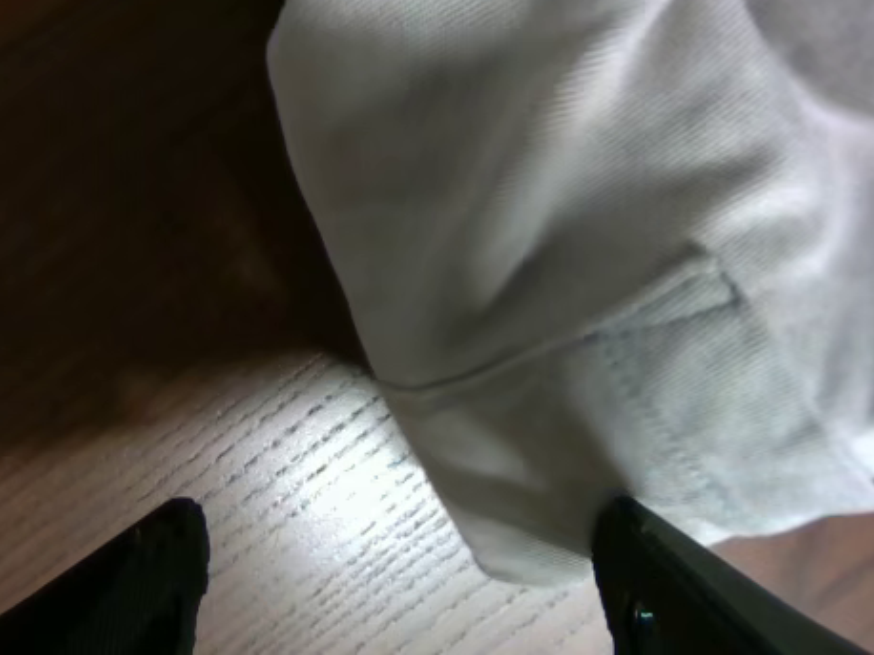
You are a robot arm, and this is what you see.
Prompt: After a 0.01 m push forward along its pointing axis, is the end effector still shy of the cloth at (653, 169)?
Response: Yes

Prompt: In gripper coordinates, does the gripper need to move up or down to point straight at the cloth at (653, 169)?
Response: Up

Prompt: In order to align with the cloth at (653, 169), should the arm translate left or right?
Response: Right

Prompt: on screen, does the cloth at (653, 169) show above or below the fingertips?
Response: Above

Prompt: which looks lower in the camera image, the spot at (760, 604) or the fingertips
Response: The spot at (760, 604)

